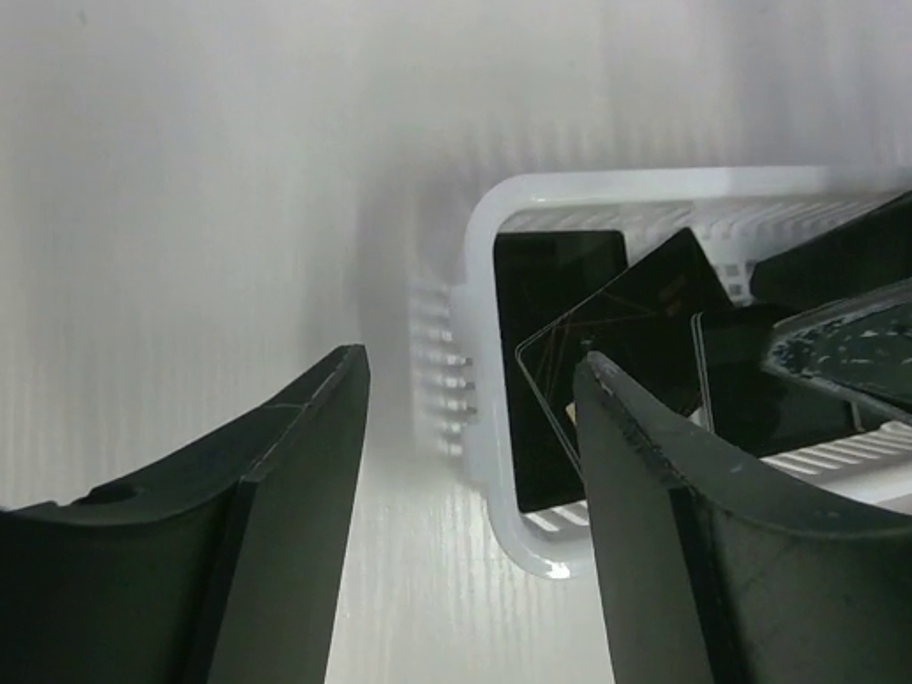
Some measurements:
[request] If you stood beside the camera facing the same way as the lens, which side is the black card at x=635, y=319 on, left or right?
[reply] Right
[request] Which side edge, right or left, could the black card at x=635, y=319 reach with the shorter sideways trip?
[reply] Right
